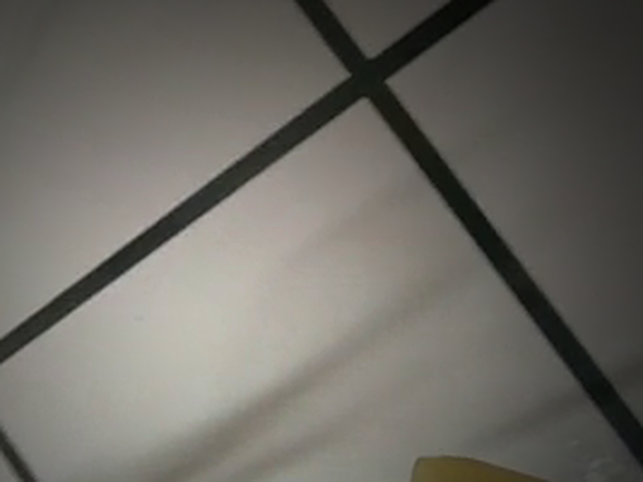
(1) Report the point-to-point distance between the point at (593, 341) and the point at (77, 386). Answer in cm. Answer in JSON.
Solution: {"value_cm": 8.9}
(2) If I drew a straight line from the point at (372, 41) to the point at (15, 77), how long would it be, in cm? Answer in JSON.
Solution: {"value_cm": 6.3}
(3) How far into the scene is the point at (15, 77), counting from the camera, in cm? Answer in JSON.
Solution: {"value_cm": 16.1}
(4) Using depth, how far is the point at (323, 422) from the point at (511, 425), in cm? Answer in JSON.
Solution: {"value_cm": 3.0}
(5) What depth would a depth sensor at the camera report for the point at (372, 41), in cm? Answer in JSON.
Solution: {"value_cm": 14.5}
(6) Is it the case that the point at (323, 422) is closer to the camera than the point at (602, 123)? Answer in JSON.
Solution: {"value": false}
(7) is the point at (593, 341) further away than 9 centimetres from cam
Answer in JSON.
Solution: {"value": true}
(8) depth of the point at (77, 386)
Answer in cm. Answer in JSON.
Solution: {"value_cm": 17.5}
